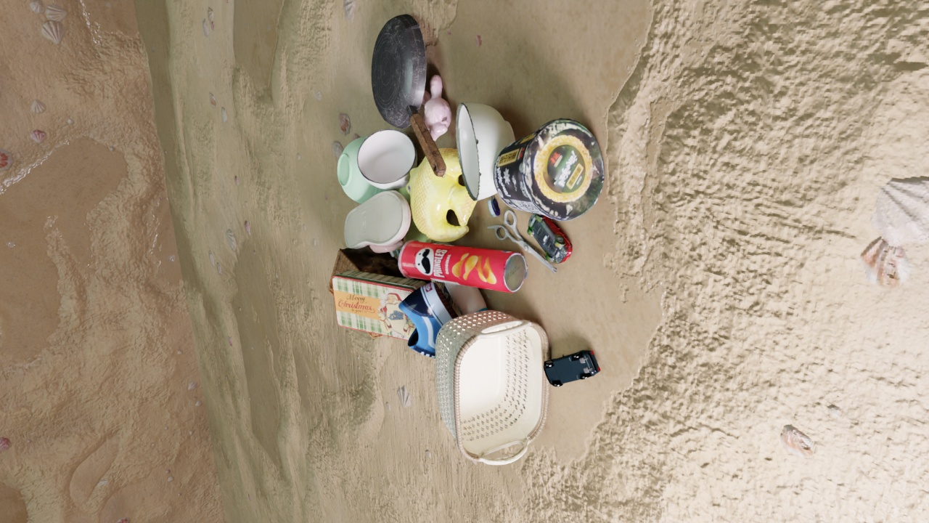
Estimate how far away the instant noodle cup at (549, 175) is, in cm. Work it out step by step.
Opposite edges: (494, 169), (605, 169)
Actual span: about 15.9 cm
Span in the image = 605 - 494 = 111 px
Focal length: about 670 px
Distance from the camera = focal length * actual span / span in the image = 670 * 15.9 / 111 = 96.0 cm
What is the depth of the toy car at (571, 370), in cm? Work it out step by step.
Opposite edges: (546, 375), (597, 360)
Actual span: about 8.5 cm
Span in the image = sqrt((597 - 546)^2 + (375 - 360)^2) = 53 px
Distance from the camera = focal length * actual span / span in the image = 670 * 8.5 / 53 = 107.5 cm
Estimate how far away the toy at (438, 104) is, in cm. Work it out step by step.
Opposite edges: (431, 78), (446, 132)
Actual span: about 9.9 cm
Span in the image = sqrt((446 - 431)^2 + (132 - 78)^2) = 56 px
Distance from the camera = focal length * actual span / span in the image = 670 * 9.9 / 56 = 118.4 cm
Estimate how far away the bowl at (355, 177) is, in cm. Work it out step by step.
Opposite edges: (348, 143), (365, 200)
Actual span: about 12.3 cm
Span in the image = sqrt((365 - 348)^2 + (200 - 143)^2) = 59 px
Distance from the camera = focal length * actual span / span in the image = 670 * 12.3 / 59 = 139.7 cm
